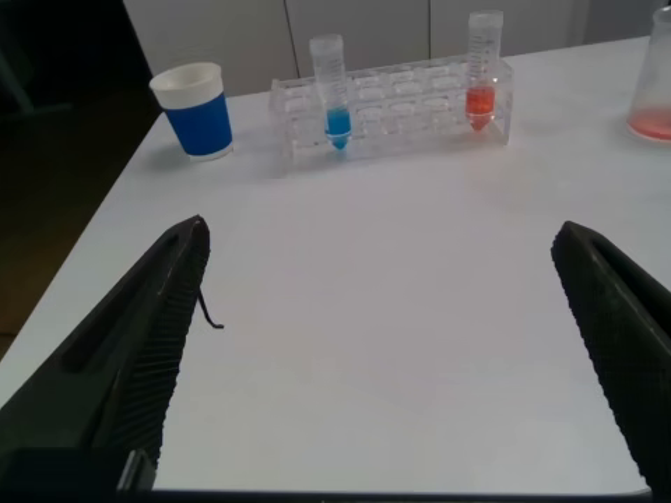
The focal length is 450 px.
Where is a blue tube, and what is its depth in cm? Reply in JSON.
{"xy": [336, 104], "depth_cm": 45.0}
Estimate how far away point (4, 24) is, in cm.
270.0
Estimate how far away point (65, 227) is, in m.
1.930
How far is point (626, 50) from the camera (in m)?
0.605
